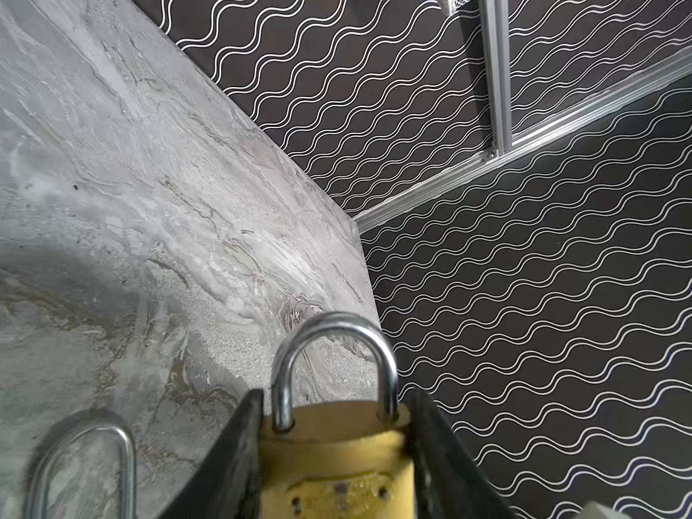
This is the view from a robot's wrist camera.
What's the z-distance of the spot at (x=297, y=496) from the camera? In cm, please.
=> Roughly 7.4cm.
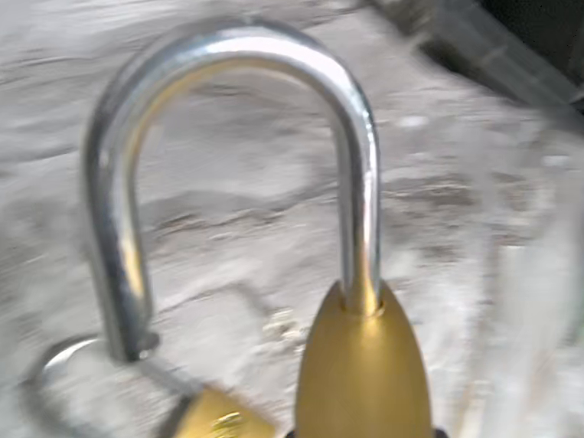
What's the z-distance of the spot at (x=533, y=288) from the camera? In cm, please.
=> Roughly 41.1cm.
